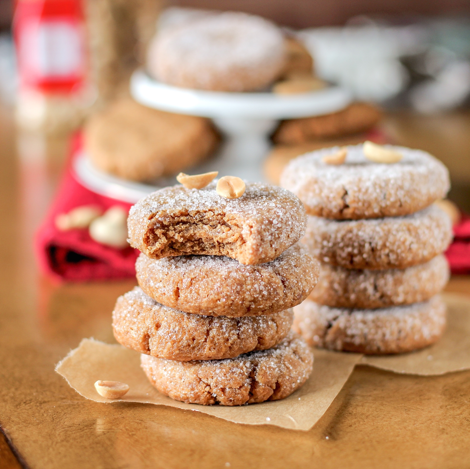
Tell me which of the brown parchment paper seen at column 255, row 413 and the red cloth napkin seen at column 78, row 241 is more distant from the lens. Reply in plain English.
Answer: Of the brown parchment paper seen at column 255, row 413 and the red cloth napkin seen at column 78, row 241, the one sitting further away is the red cloth napkin.
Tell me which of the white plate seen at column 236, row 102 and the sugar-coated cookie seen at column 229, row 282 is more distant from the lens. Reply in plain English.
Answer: Of the white plate seen at column 236, row 102 and the sugar-coated cookie seen at column 229, row 282, the one sitting further away is the white plate.
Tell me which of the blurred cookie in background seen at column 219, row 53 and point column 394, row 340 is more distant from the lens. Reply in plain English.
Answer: Of the blurred cookie in background seen at column 219, row 53 and point column 394, row 340, the one sitting further away is the blurred cookie in background seen at column 219, row 53.
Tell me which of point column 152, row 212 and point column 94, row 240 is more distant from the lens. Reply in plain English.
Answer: Of point column 152, row 212 and point column 94, row 240, the one sitting further away is point column 94, row 240.
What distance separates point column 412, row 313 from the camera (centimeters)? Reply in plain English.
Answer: In camera coordinates, point column 412, row 313 has a depth of 35.7 cm.
